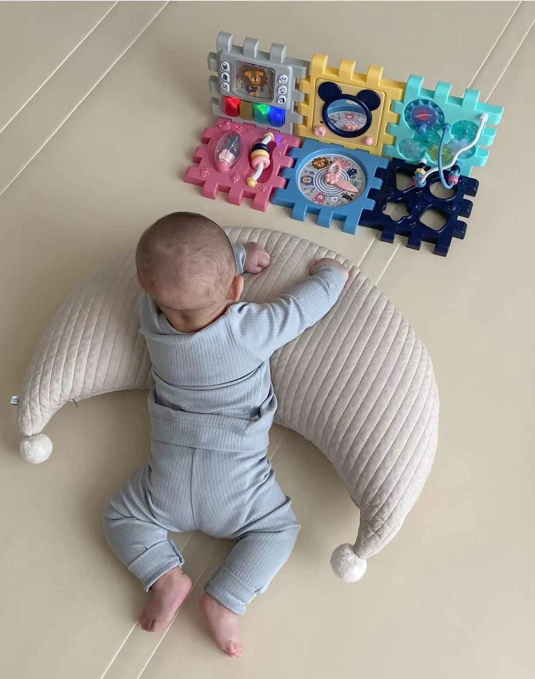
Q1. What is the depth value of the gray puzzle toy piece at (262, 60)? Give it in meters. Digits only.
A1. 1.70

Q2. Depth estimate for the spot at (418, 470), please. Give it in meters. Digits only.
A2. 1.46

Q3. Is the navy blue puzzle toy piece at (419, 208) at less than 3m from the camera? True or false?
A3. true

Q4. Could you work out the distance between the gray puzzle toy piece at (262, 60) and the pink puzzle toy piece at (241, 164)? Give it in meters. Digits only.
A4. 0.17

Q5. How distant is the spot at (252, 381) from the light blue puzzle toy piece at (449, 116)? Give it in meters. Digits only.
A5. 0.53

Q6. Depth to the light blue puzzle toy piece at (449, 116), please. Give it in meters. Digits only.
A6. 1.69

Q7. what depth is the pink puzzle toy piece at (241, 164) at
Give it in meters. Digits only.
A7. 1.78

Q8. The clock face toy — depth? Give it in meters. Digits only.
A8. 1.76

